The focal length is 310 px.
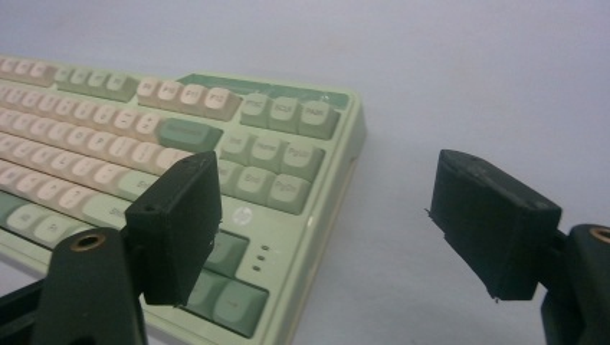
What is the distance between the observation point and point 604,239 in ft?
0.21

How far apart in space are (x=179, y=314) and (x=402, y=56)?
8.99 inches

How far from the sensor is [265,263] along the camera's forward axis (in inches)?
5.47

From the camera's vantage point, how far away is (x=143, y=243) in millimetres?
70

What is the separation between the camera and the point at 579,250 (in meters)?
0.06

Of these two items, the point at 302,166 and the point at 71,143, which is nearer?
the point at 302,166

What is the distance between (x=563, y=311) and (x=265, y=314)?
10.0cm

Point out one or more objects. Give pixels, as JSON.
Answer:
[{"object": "keyboard", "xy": [222, 163]}]

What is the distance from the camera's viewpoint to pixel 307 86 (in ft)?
0.63

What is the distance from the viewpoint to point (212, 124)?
0.19m

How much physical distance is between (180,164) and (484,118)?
18.7 cm

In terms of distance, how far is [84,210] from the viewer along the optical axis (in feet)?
0.55

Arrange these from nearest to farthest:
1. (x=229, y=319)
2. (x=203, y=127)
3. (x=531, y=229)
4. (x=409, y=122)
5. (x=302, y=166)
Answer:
(x=531, y=229), (x=229, y=319), (x=302, y=166), (x=203, y=127), (x=409, y=122)

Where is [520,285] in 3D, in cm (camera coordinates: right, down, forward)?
(5.2, 2.7, 7.5)

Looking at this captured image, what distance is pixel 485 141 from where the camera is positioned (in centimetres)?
18.8

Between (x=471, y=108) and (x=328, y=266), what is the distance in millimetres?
139

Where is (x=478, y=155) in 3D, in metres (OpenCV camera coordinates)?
(0.103, -0.010, 0.184)

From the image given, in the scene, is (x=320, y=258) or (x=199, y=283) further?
(x=320, y=258)
